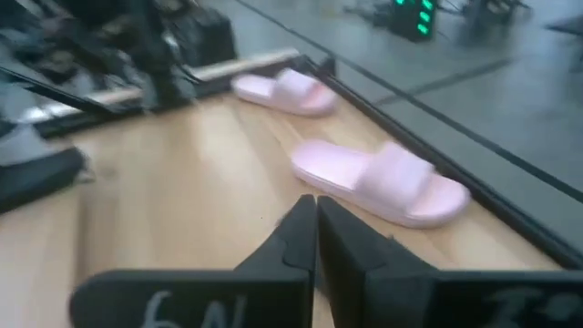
Estimate the distance between the camera and the spot at pixel (232, 119).
0.633 meters

I'd like the distance from the camera to the spot at pixel (547, 312).
0.036 meters

What's the camera's distance to the spot at pixel (301, 170)?
0.460 meters

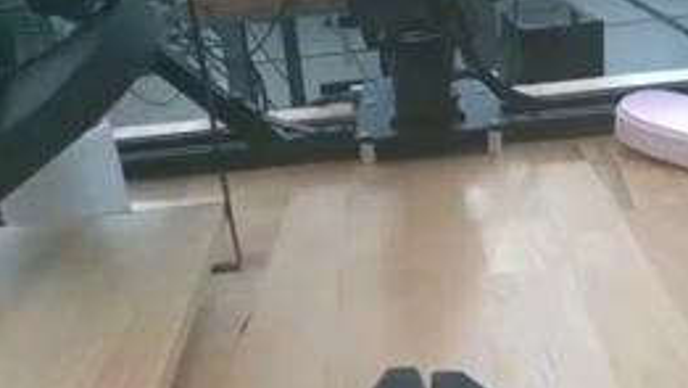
Estimate the distance between the camera and the spot at pixel (565, 93).
0.798 meters

I'd like the distance from the camera to the spot at pixel (607, 93).
0.790 meters

What's the camera's distance to the spot at pixel (22, 141)?
0.435 meters

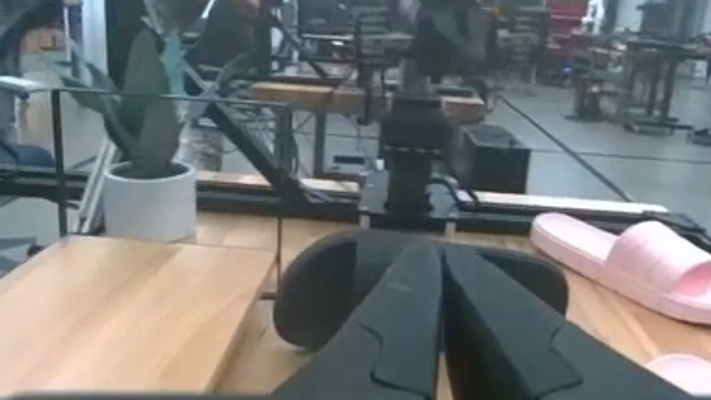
Estimate the distance between the camera and the spot at pixel (510, 181).
2.786 meters

I'd like the distance from the camera to the spot at pixel (378, 242).
0.465 meters

What's the camera's distance to the spot at pixel (218, 341)?
0.404 meters

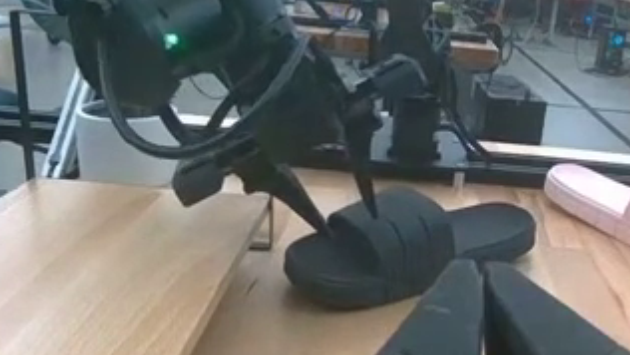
Estimate the distance between the camera and the spot at pixel (146, 214).
0.513 meters

I'd like the distance from the camera to the spot at pixel (240, 14).
0.403 meters

What's the camera's distance to the spot at pixel (449, 198)?
0.701 meters

